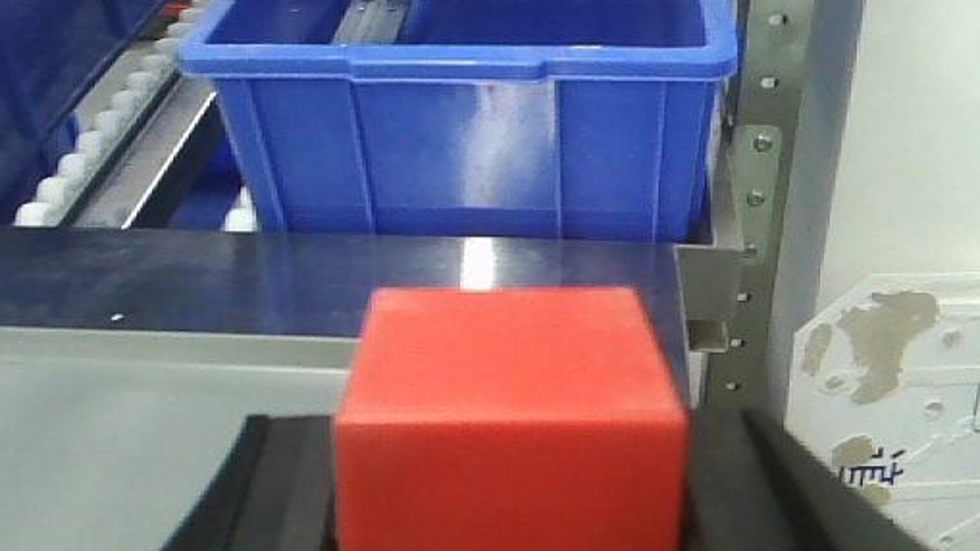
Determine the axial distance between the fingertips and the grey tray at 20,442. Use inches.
Roughly 12.0 inches.

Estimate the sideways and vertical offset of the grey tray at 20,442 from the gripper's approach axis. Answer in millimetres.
Left 233 millimetres; down 202 millimetres.

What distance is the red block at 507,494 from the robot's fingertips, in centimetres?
Roughly 2.9 centimetres.

